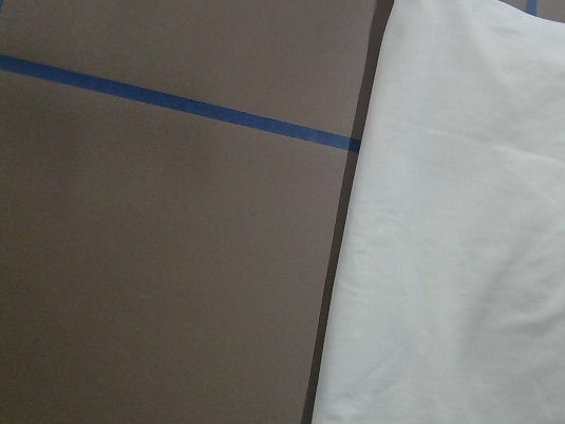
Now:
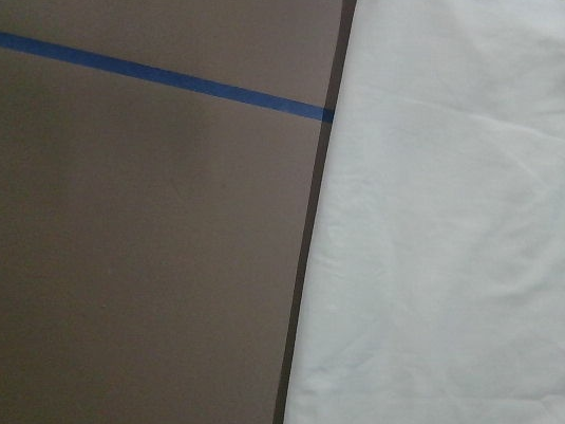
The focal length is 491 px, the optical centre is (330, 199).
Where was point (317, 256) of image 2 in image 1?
[343, 284]
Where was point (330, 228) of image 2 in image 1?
[355, 257]
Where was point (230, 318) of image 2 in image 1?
[258, 344]
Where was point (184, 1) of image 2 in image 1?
[218, 35]
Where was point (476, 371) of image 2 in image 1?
[497, 399]
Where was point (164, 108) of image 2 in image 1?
[197, 139]
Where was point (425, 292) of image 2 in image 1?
[447, 320]
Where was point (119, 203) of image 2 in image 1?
[154, 231]
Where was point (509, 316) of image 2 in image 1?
[530, 344]
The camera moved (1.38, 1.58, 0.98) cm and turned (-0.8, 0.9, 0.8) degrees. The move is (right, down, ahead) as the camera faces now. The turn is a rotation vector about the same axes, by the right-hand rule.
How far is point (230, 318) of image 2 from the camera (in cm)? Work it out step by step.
Match in image 1: (258, 344)
Lens distortion: small
With the camera's turn undone = (258, 344) rotated by (0.8, -0.9, -0.8) degrees = (252, 338)
Parallax in x = 252 - 230 = 22 px
Pixels from centre = 252 - 330 = -78 px
Depth = (focal length * move right - pixels from centre * move ahead) / parallax = (491 * 1.38 - (-78) * 0.98) / 22 = (677.58 - (-76.44)) / 22 = 754.02 / 22 = 34.3 cm
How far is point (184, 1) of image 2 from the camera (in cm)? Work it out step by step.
Match in image 1: (218, 35)
Lens distortion: small
With the camera's turn undone = (218, 35) rotated by (0.8, -0.9, -0.8) degrees = (207, 28)
Parallax in y = 28 - 1 = 27 px
Pixels from centre = 28 - 199 = -171 px
Depth = (focal length * move down - pixels from centre * move ahead) / parallax = (491 * 1.58 - (-171) * 0.98) / 27 = (775.78 - (-167.58)) / 27 = 943.36 / 27 = 34.9 cm
